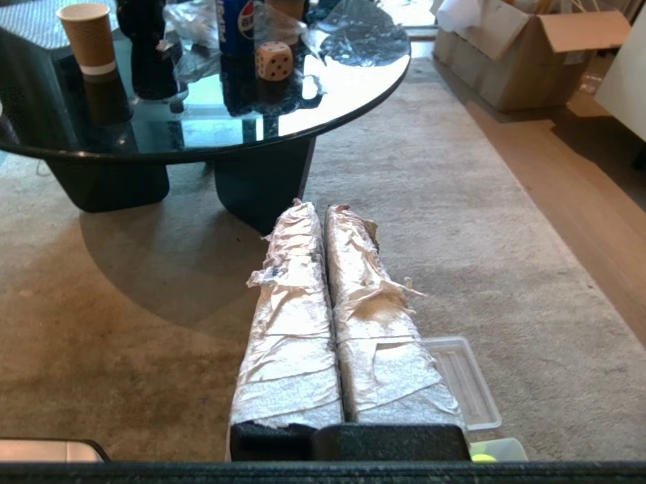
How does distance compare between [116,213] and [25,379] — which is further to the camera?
[116,213]

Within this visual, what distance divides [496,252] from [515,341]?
24.7 cm

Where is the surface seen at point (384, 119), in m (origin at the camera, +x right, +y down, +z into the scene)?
(0.207, -0.422, 1.530)

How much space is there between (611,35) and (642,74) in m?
0.174

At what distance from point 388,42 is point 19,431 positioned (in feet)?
3.262

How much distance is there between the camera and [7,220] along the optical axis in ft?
3.445

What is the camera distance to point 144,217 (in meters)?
1.103

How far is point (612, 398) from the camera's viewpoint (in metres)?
0.816

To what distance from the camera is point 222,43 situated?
773 millimetres

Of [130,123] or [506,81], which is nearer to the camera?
[130,123]

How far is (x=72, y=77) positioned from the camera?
0.700 m

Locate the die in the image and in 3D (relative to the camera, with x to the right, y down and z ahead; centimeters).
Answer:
[274, 61], at (-8.1, -29.6, 70.6)

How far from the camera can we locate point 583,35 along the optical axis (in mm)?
1400

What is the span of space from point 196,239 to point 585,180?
1142 millimetres

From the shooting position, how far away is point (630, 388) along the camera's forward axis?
833 millimetres

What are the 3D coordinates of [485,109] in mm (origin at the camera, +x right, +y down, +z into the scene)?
(583, -480, 1633)

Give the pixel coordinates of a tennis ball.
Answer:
[483,458]

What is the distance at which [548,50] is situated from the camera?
4.925 feet

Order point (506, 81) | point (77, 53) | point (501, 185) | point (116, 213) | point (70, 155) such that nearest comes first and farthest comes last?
point (70, 155), point (77, 53), point (116, 213), point (501, 185), point (506, 81)
